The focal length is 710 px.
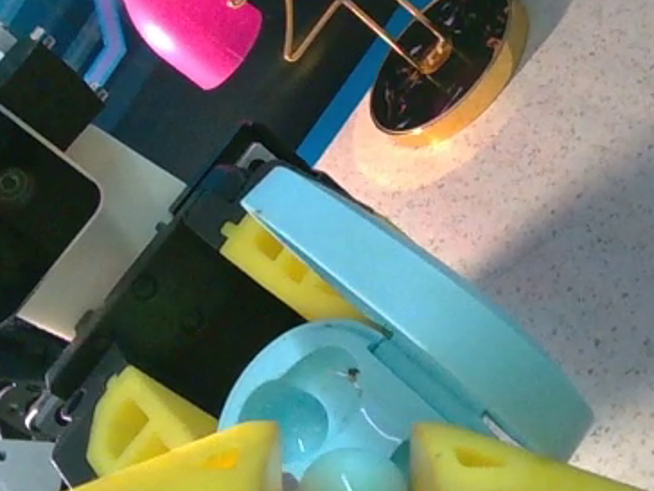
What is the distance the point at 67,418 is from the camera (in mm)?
168

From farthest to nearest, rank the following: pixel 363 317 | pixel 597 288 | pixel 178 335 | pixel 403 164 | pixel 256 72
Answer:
1. pixel 256 72
2. pixel 403 164
3. pixel 597 288
4. pixel 178 335
5. pixel 363 317

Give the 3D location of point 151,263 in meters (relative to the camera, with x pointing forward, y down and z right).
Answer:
(0.175, 0.004, -0.043)

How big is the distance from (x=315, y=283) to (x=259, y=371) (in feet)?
0.073

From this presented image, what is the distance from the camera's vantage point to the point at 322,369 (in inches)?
4.75

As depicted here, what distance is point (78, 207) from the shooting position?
0.527 ft

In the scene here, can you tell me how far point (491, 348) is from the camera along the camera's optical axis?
88mm

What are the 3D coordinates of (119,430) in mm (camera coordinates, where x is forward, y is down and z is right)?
(149, 38, -43)

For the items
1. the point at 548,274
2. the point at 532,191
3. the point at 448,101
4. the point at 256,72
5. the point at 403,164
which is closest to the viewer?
the point at 548,274

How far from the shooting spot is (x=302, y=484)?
0.304 ft

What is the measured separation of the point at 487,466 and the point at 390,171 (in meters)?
0.522

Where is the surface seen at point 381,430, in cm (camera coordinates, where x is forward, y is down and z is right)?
(10.8, 2.8, 0.8)

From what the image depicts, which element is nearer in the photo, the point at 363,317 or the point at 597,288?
the point at 363,317

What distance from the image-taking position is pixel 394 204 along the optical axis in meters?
0.566

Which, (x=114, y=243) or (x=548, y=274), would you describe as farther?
(x=548, y=274)

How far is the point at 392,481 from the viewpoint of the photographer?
0.091 m

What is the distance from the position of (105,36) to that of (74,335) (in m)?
0.528

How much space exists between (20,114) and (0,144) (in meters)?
0.011

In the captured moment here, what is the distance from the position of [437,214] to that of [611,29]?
0.575 feet

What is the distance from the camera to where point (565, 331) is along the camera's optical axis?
0.390 meters

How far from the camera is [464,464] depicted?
78 mm

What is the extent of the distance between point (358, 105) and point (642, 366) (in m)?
0.408

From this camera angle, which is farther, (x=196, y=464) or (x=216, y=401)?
(x=216, y=401)
